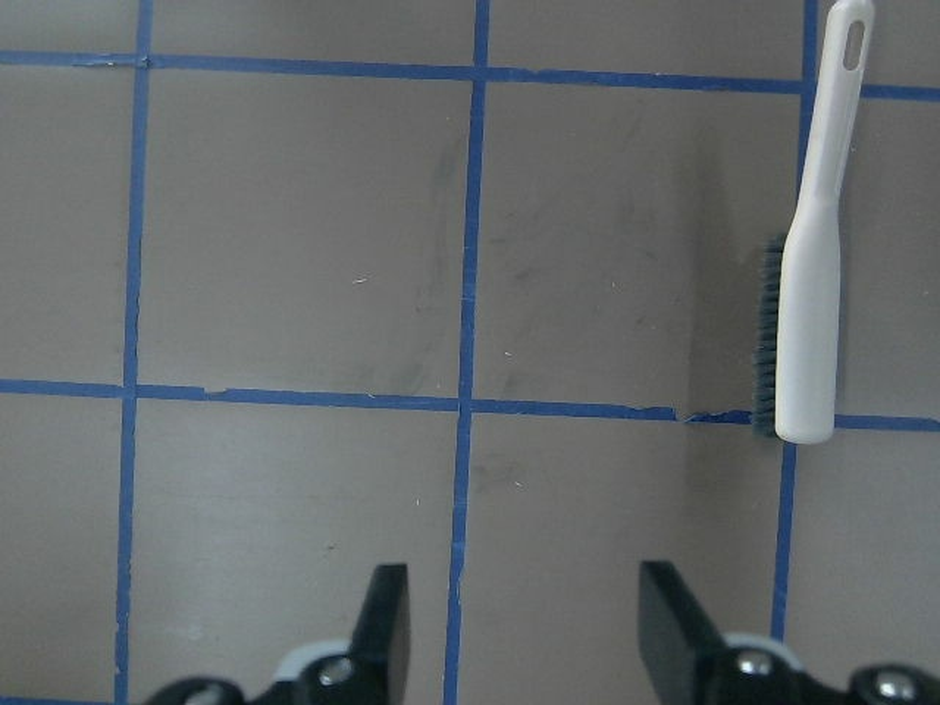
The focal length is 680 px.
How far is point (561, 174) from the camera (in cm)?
49.0
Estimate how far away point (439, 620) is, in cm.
50.3
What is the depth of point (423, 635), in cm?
50.4
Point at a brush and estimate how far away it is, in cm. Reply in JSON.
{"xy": [798, 329], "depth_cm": 43.4}
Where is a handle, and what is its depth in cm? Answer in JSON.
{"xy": [849, 21], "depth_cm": 40.0}
